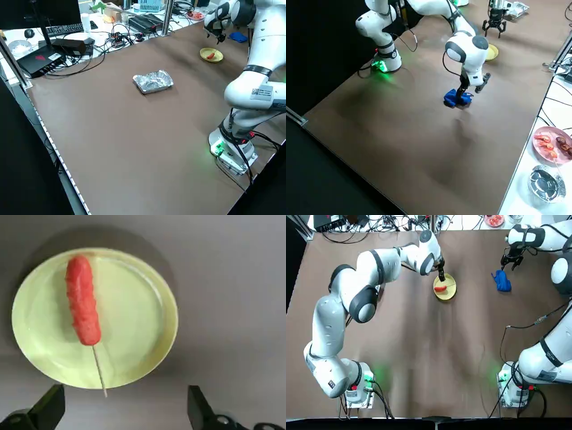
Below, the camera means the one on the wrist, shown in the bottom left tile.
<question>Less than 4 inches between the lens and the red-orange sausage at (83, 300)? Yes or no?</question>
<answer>No.</answer>
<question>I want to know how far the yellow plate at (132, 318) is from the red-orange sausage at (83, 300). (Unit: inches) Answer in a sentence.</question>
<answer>The actual distance between the yellow plate at (132, 318) and the red-orange sausage at (83, 300) is close to 3 inches.</answer>
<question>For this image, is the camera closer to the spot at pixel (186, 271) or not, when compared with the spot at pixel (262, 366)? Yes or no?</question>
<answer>Yes.</answer>
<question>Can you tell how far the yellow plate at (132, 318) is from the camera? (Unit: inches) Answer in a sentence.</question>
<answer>The yellow plate at (132, 318) sits 10 inches from the camera.</answer>
